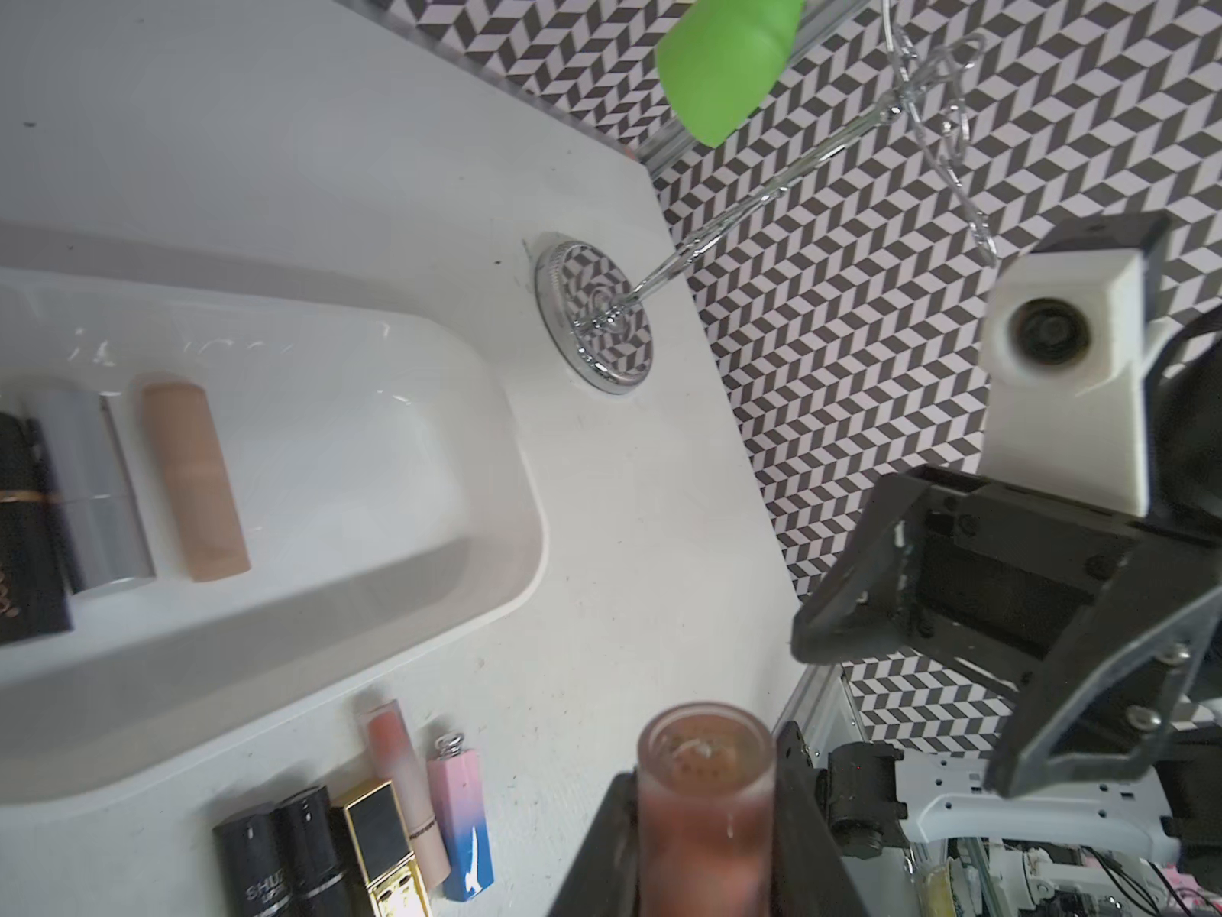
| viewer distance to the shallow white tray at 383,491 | 13 in. |
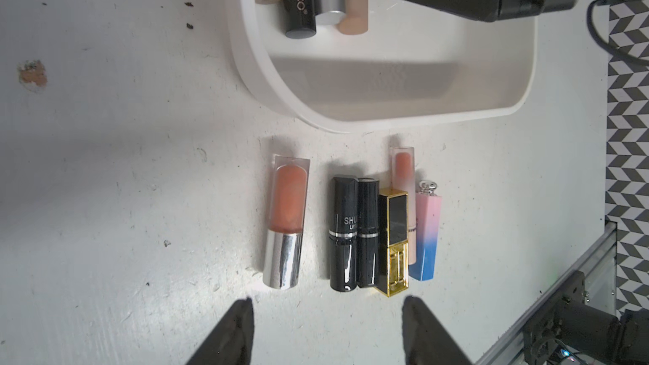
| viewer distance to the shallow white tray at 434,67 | 11 in. |
